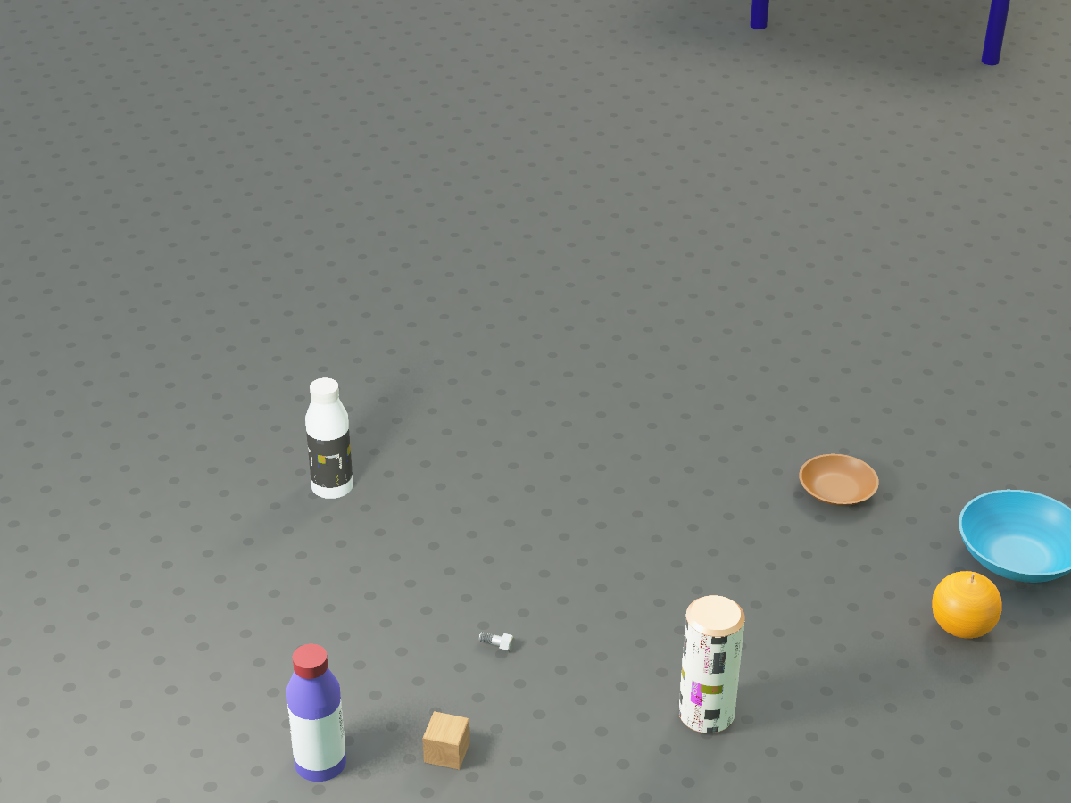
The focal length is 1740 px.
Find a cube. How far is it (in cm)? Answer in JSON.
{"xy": [446, 740], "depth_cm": 158.1}
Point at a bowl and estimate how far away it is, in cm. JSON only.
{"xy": [838, 479], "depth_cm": 193.0}
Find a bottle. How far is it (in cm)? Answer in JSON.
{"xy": [328, 441], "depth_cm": 185.9}
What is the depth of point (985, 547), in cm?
184.0
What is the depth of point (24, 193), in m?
2.434
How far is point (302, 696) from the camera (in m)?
1.526
